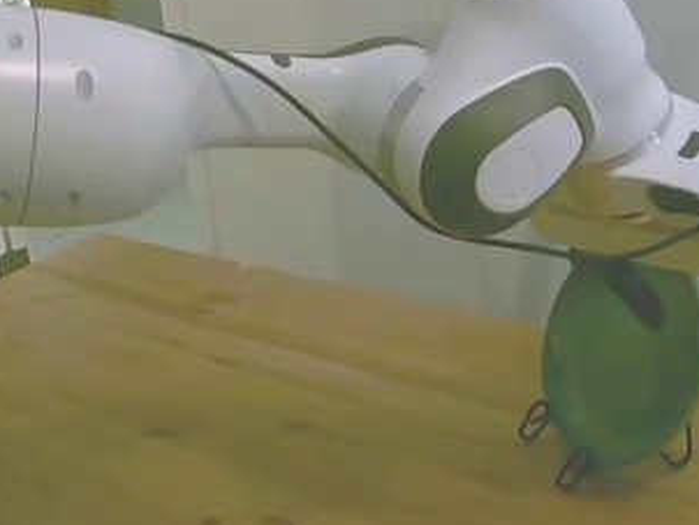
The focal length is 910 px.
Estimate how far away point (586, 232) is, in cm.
64.9
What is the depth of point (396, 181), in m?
0.53
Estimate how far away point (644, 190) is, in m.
0.54
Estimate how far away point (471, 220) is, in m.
0.51
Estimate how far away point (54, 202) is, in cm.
41.7
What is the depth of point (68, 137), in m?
0.40
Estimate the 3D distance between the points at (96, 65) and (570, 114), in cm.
26.2
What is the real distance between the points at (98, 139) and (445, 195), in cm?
20.1
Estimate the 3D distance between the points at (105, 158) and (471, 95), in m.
0.21
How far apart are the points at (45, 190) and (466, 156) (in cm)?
22.4
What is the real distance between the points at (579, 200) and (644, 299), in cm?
16.1
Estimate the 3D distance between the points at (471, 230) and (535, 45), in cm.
10.9
